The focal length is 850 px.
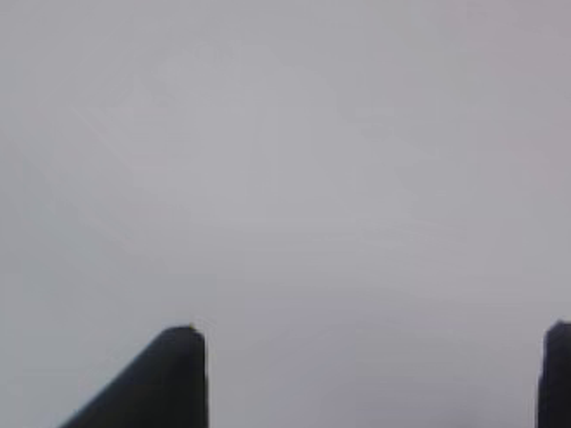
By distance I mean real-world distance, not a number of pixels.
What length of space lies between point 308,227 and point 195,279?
0.174ft

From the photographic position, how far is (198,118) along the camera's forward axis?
376 millimetres

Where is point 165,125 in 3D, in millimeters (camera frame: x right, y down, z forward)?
(-52, -39, 378)

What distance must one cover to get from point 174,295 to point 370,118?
11.3 centimetres

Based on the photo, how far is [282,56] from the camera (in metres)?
0.37

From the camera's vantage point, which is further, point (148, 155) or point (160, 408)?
point (148, 155)

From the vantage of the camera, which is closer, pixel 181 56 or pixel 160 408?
pixel 160 408

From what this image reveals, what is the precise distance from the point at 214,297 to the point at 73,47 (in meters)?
0.13

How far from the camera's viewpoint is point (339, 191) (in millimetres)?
368

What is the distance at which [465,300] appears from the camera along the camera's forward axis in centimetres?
35.9

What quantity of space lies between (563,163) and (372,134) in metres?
0.08

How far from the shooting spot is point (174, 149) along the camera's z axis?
0.38m

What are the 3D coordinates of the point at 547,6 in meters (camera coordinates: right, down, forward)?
(0.115, -0.091, 0.362)

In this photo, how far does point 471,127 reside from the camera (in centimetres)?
36.3

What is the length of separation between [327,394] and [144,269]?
9.4cm

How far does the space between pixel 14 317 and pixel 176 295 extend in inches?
2.72

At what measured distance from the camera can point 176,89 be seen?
0.38 metres

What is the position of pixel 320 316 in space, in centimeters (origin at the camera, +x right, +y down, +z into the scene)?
(1.5, 4.3, 36.6)

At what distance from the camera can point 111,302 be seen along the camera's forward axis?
0.38m

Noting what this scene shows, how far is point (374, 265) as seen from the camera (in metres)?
0.36

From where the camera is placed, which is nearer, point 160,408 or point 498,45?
point 160,408
